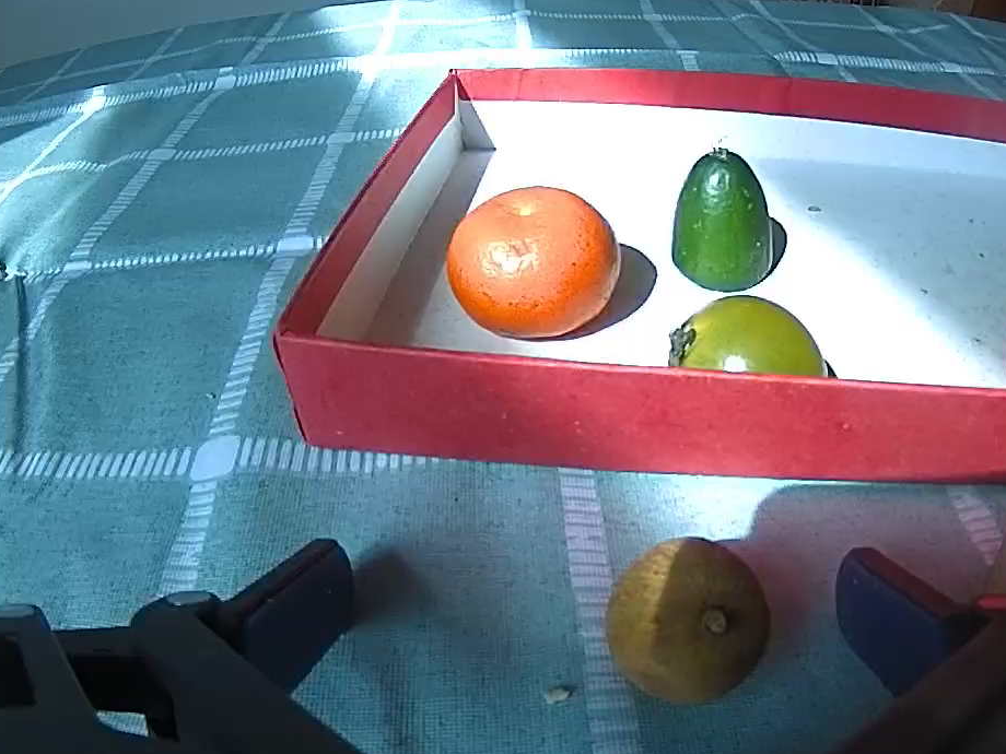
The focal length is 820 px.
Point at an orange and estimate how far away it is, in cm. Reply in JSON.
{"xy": [536, 256], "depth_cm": 20.5}
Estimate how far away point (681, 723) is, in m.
0.135
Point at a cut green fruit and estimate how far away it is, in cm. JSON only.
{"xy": [736, 334], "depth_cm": 17.6}
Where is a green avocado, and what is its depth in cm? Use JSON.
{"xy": [724, 246], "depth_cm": 23.1}
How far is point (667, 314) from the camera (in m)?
0.233
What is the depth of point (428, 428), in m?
0.180
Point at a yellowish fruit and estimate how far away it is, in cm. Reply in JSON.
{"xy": [687, 615], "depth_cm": 13.0}
